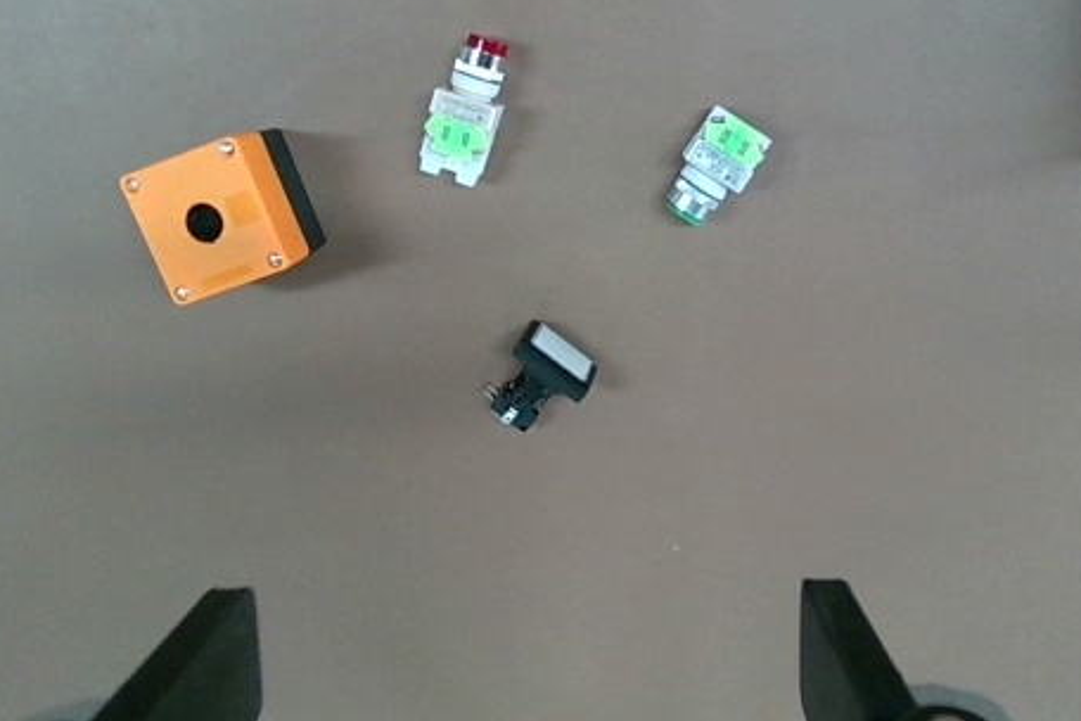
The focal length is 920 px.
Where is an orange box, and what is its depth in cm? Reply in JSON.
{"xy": [224, 212], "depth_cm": 49.5}
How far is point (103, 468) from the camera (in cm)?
60.1
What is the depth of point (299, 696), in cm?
63.3
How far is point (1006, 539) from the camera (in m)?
0.58
